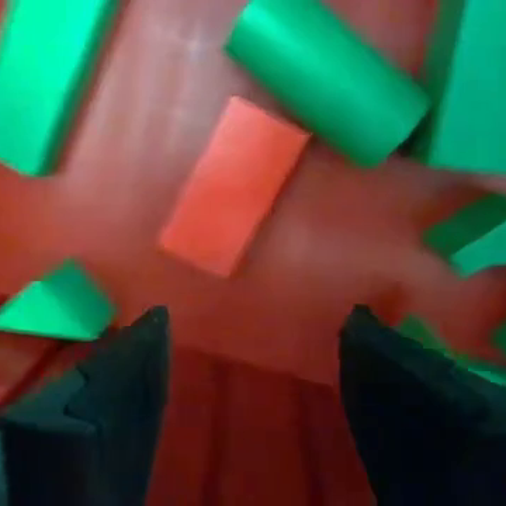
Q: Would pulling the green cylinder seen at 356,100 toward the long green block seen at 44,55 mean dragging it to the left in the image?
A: yes
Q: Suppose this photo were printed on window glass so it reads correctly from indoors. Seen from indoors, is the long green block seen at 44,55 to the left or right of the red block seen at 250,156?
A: left
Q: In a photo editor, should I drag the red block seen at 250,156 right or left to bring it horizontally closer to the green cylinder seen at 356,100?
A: right
